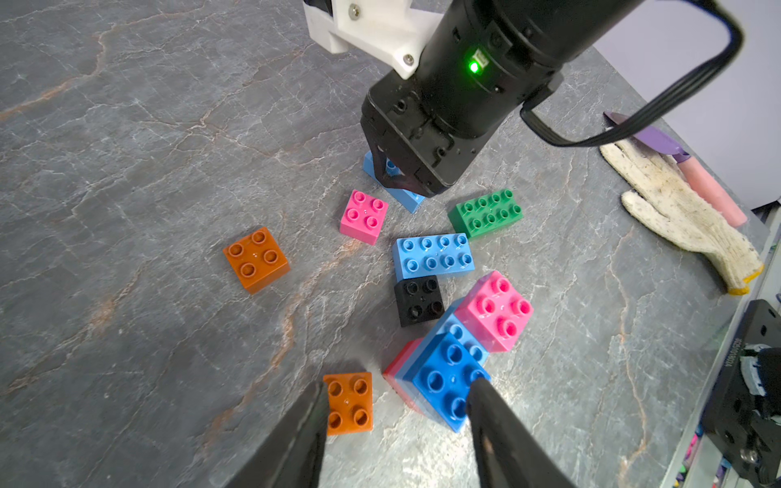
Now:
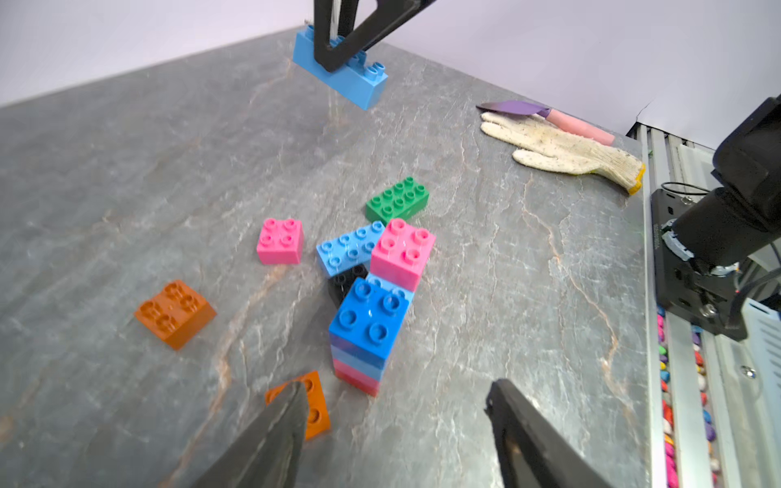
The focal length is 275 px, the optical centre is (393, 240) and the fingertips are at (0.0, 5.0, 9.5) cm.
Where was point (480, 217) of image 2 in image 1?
[561, 259]
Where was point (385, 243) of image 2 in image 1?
[484, 302]
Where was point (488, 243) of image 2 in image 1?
[559, 293]
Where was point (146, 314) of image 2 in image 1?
[232, 253]
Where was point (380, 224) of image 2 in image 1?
[464, 238]
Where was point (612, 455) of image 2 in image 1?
out of view
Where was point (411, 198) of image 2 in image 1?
[503, 218]
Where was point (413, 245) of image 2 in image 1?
[510, 314]
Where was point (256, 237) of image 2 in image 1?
[340, 202]
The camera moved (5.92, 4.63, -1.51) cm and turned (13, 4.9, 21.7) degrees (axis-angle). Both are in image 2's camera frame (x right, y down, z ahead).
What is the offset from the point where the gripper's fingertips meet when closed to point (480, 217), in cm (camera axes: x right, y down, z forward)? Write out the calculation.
Same point in image 1: (561, 259)
Lens distortion: small
Without the rotation = (561, 259) rotated by (-13, -4.9, -21.7) degrees = (540, 261)
Shift in x = 540 − 480 = 60 px
Pixels from centre = 540 − 393 = 147 px
Depth = (focal length × move right − pixels from centre × move ahead) ÷ shift = (275 × 5.92 − 147 × (-1.51)) ÷ 60 = (1628 − (-221.97)) ÷ 60 = 1849.97 ÷ 60 = 30.8 cm
Right of the camera ≈ 9.7 cm
Down from the camera ≈ -2.4 cm
Offset = (right, down, depth) − fingertips = (9.7, -2.4, 30.8) − (0.0, 5.0, 9.5) = (9.7, -7.4, 21.3) cm
Between the fingers? no
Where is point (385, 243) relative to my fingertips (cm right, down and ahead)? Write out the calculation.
Same point in image 1: (484, 302)
Lens distortion: small
Without the rotation = (484, 302) rotated by (-13, -4.9, -21.7) degrees = (493, 331)
Shift in x = 493 − 385 = 108 px
Pixels from centre = 493 − 393 = 100 px
Depth = (focal length × move right − pixels from centre × move ahead) ÷ shift = (275 × 5.92 − 100 × (-1.51)) ÷ 108 = (1628 − (-151)) ÷ 108 = 1779 ÷ 108 = 16.5 cm
Right of the camera = (x − centre x) × depth ÷ focal length = (385 − 393) × 16.5 ÷ 275 = -0.5 cm
Down from the camera = (y − centre y) × depth ÷ focal length = (243 − 240) × 16.5 ÷ 275 = 0.2 cm
Offset = (right, down, depth) − fingertips = (-0.5, 0.2, 16.5) − (0.0, 5.0, 9.5) = (-0.5, -4.8, 7.0) cm
Between the fingers? no
